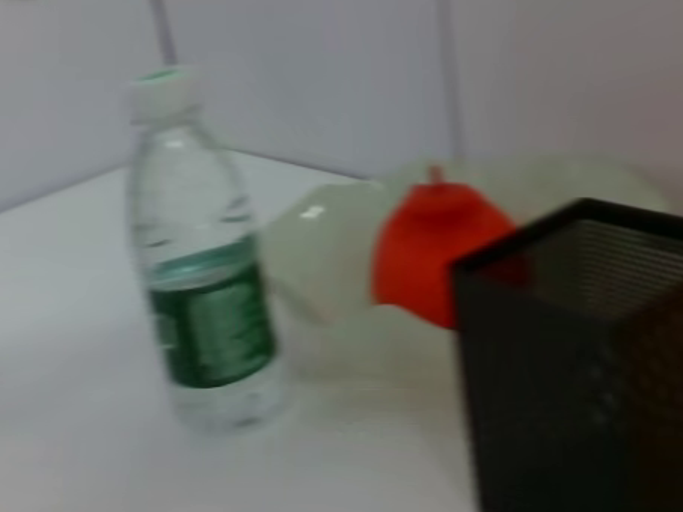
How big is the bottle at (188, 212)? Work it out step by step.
True size: about 17.8 cm
Edges: (154, 74), (241, 426)
Size in pixels = sqrt((241 - 154)^2 + (426 - 74)^2) = 363 px
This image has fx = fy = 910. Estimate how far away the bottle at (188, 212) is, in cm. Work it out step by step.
Depth = focal length * true size / size in pixels = 910 * 17.8 / 363 = 44.6 cm
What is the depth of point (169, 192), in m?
0.416
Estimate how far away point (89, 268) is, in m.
0.709
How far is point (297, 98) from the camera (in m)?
0.799
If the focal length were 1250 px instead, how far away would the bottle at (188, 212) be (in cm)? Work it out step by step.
Depth = focal length * true size / size in pixels = 1250 * 17.8 / 363 = 61.3 cm
